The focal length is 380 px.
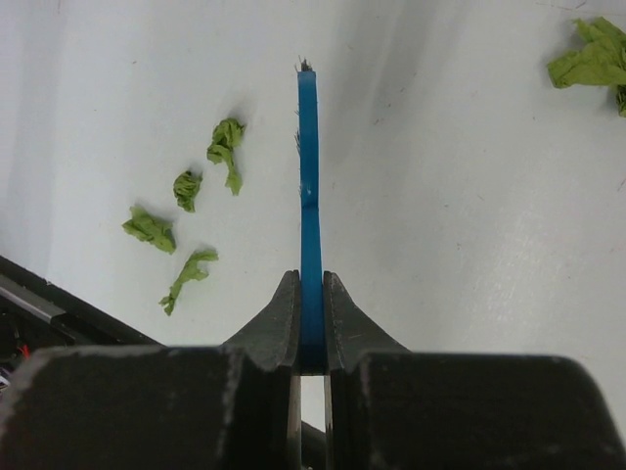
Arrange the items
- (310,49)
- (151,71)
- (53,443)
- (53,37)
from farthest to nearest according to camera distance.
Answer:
(53,37), (151,71), (310,49), (53,443)

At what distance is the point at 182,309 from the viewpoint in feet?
1.29

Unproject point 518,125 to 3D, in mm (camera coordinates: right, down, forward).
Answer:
(151, -77, 274)

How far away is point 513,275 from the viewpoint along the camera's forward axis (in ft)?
0.94

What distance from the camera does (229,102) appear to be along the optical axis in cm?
35.2

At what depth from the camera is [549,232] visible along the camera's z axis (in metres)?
0.27

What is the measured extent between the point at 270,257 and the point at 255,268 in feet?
0.07

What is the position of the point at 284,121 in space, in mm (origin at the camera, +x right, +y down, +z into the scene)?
(-26, -96, 336)

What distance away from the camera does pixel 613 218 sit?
0.26 m

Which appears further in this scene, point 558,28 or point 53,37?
point 53,37

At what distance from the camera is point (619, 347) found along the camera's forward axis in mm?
266

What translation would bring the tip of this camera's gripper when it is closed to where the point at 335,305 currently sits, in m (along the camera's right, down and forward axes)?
(0.007, 0.004, -0.046)

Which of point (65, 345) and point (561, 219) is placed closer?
point (561, 219)

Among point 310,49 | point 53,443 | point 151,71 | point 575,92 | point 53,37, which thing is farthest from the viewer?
point 53,37

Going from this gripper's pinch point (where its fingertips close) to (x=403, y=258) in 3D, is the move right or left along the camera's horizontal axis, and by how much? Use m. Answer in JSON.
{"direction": "right", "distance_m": 0.076}

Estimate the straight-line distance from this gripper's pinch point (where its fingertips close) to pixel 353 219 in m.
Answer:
0.18

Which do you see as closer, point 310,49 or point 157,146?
point 310,49

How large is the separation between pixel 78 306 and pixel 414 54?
1.503 ft

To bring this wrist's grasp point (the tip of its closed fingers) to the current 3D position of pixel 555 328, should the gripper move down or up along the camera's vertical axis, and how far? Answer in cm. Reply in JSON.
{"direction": "down", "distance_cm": 5.7}

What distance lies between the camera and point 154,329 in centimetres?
41.0

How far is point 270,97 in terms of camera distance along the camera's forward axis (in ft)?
1.11

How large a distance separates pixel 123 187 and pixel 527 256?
0.39 m

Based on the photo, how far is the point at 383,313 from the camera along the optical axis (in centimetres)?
32.3

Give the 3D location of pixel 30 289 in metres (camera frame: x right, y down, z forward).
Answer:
(-0.362, 0.076, 0.480)

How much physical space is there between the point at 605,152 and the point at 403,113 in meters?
0.14

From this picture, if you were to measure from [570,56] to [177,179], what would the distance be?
13.10 inches

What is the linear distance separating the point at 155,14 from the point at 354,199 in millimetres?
270
